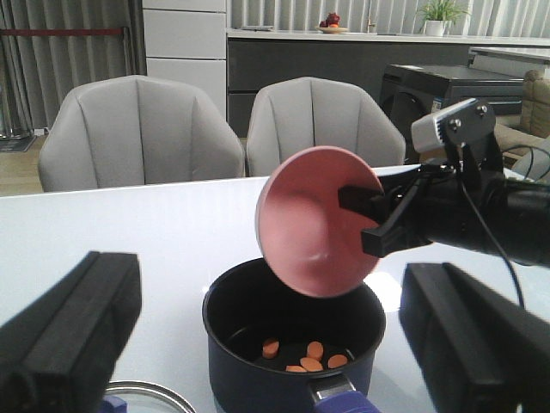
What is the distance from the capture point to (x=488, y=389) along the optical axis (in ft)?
0.240

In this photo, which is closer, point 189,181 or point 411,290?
point 411,290

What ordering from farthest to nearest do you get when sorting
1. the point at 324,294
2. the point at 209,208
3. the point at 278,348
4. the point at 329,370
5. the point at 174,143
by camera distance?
the point at 174,143, the point at 209,208, the point at 278,348, the point at 324,294, the point at 329,370

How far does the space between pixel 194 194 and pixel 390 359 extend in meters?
0.508

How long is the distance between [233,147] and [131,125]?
0.905 feet

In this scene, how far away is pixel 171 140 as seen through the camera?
3.733 feet

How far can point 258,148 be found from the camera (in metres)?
1.136

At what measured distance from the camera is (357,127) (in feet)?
4.163

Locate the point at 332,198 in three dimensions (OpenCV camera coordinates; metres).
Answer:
(0.057, 0.011, 0.422)

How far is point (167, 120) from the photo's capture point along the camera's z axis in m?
1.133

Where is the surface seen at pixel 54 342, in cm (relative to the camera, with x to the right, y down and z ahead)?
(-4.3, 3.0, 8.2)

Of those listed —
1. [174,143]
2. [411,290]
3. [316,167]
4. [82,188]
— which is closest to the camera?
[411,290]

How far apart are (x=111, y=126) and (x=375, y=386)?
0.915 m

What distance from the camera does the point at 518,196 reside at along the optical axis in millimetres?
308

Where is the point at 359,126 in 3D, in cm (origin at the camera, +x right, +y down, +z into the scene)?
(25.2, -18.1, 126.6)

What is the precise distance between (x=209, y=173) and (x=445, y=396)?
42.29 inches

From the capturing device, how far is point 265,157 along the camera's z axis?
45.72 inches

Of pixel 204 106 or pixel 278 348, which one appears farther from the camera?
pixel 204 106

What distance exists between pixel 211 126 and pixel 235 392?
33.35 inches

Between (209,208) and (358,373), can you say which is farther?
(209,208)

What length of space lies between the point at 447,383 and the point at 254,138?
3.527 ft

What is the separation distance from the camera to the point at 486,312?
0.272ft

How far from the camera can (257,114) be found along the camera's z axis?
3.885 feet
